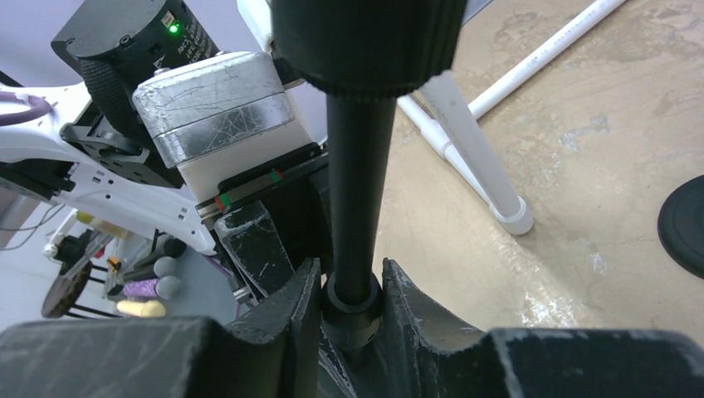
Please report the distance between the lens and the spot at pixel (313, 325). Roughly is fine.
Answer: 9 cm.
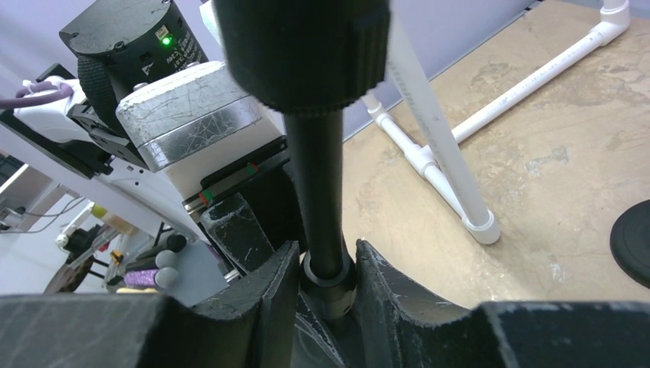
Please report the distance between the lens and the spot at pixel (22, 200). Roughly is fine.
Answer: 104 cm.
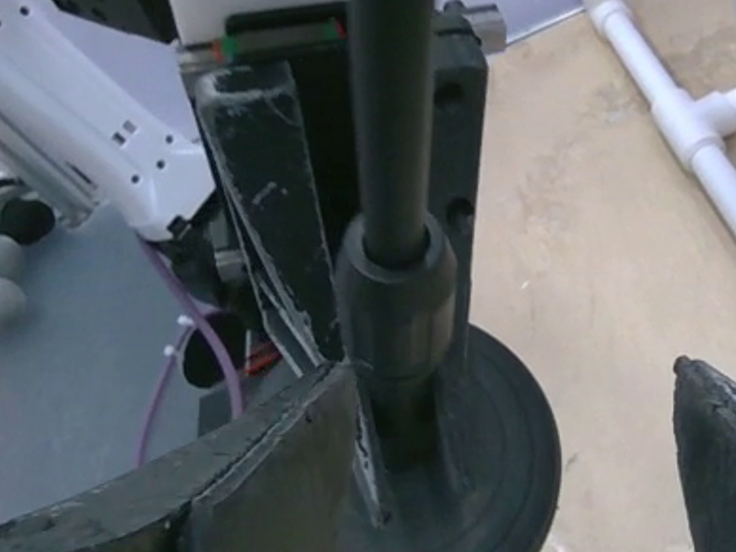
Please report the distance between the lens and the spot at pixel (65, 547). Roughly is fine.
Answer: 7 cm.
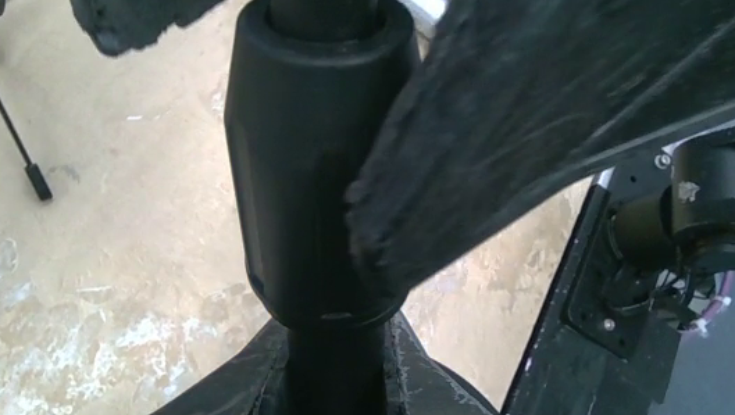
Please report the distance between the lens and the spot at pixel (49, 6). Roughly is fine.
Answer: 40 cm.
